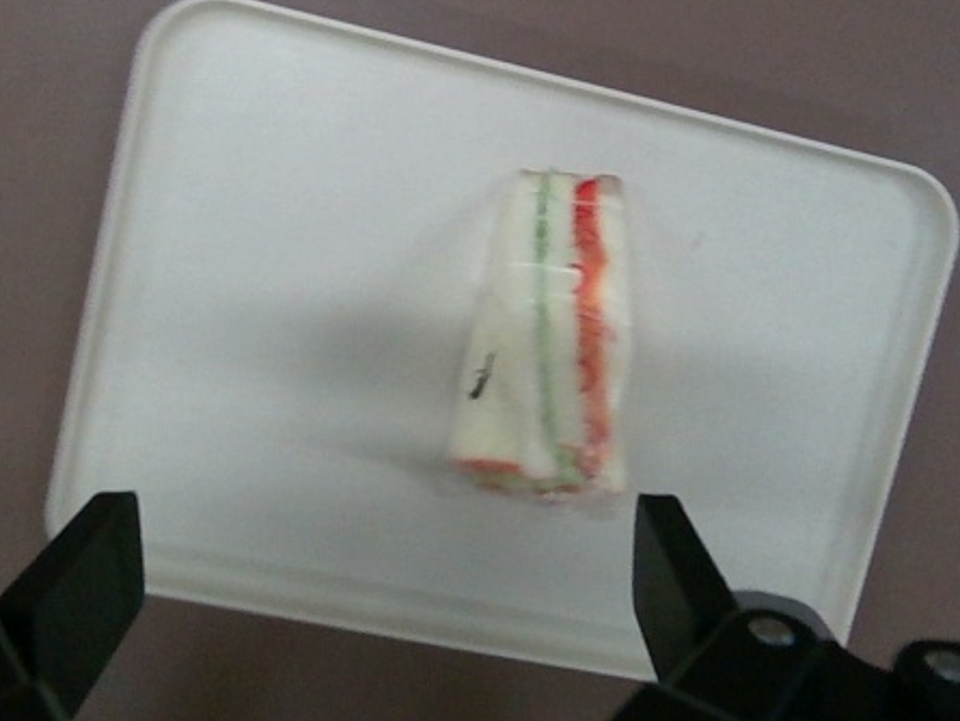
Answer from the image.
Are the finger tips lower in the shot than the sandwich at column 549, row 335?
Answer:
Yes
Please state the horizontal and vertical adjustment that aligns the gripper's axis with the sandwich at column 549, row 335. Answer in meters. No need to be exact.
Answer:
Right: 0.05 m; down: 0.02 m
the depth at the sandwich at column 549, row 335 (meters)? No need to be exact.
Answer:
Around 0.36 m
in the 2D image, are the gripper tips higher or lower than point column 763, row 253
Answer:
Lower
